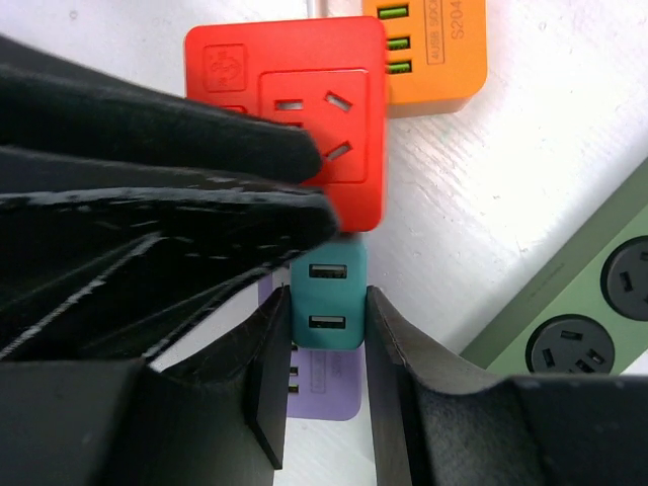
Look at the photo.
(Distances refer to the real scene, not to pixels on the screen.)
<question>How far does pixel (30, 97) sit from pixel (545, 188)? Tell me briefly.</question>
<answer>Close to 19.9 cm.</answer>
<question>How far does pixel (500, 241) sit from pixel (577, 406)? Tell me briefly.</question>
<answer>Close to 17.9 cm.</answer>
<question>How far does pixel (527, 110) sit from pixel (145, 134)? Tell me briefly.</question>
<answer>Close to 17.2 cm.</answer>
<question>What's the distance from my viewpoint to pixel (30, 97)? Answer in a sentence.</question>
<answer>That's 7.7 cm.</answer>
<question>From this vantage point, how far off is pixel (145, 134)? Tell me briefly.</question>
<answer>8.8 cm, roughly.</answer>
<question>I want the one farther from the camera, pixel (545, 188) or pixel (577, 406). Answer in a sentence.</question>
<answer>Pixel (545, 188) is further away.</answer>
